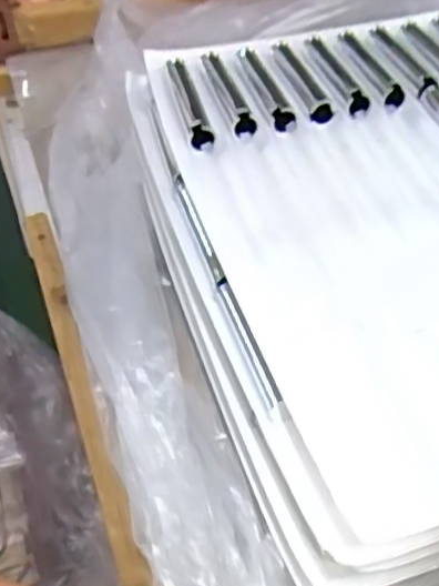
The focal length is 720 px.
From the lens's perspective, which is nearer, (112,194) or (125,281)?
(125,281)

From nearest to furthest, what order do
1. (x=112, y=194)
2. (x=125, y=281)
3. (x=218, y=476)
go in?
(x=218, y=476) → (x=125, y=281) → (x=112, y=194)

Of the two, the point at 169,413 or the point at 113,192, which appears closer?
the point at 169,413

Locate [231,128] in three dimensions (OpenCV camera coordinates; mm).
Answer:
(9, -115, 520)

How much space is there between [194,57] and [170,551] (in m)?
0.384

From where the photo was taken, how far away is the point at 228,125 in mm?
518

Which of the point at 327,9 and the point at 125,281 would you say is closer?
the point at 125,281

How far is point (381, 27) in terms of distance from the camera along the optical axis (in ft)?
2.014

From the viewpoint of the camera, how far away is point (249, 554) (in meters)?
0.388

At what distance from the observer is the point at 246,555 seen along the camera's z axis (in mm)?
387

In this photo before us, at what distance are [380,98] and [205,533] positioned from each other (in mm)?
341

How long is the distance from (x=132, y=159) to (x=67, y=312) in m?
0.161

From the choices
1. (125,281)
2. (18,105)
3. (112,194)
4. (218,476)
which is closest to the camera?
(218,476)

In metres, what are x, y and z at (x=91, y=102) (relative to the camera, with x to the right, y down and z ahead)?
(-0.116, -0.173, 0.689)

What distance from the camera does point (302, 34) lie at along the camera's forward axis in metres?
0.610

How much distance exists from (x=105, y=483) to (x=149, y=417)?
4.7 cm

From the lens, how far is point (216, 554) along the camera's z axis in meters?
0.382

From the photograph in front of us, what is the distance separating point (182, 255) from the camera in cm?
48.2

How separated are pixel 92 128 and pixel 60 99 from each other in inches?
3.42

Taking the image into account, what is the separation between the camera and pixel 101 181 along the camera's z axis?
61.0 centimetres

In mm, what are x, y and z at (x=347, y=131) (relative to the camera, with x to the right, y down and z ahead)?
(96, -119, 541)

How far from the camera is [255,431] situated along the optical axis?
425mm

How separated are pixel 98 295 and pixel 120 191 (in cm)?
14.3
